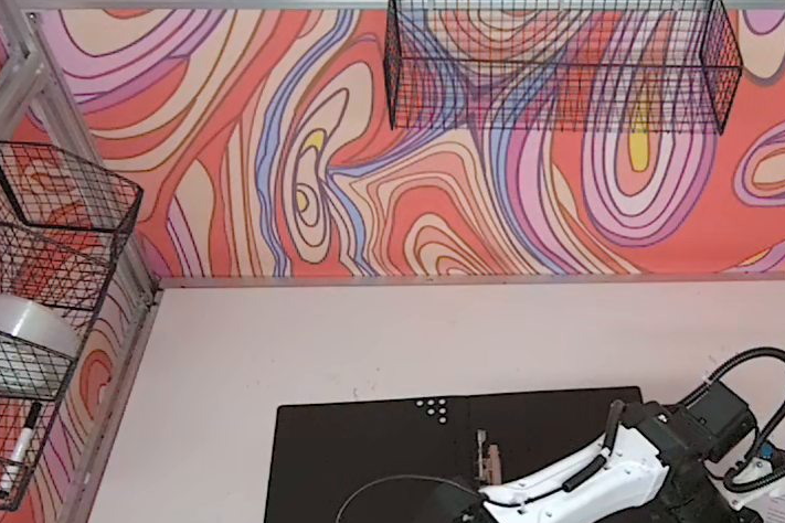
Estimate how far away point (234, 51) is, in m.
0.997
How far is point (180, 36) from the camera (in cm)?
98.0
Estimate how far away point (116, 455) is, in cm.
104.3
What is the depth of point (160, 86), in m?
1.025
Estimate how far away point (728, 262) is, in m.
1.276
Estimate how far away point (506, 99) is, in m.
1.066
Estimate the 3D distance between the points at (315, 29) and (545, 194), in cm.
38.8
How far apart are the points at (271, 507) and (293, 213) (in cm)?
44.2
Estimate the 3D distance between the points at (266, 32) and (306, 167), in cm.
19.7
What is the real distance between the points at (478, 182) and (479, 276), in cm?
16.9
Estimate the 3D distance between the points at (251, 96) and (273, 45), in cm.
8.1
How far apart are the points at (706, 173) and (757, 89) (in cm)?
13.8
